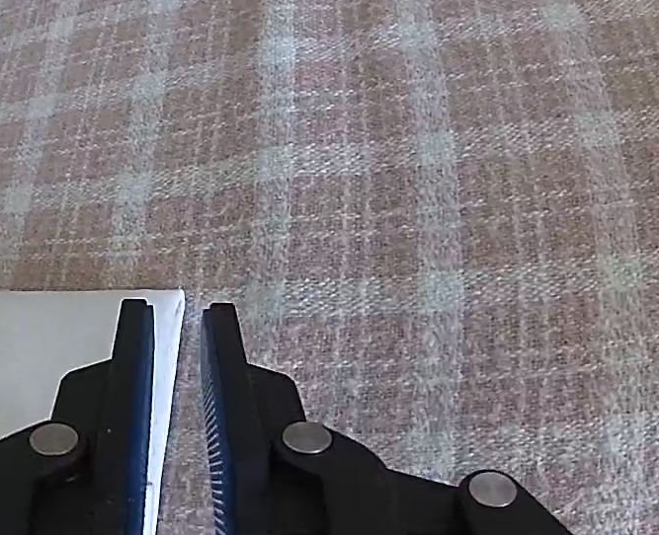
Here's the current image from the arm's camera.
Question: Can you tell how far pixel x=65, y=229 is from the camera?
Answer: 7.3 inches.

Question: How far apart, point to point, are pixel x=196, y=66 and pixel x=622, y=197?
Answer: 5.6 inches.

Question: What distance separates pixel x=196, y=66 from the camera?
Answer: 7.6 inches.

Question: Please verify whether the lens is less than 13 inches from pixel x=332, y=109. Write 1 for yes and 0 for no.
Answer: 1

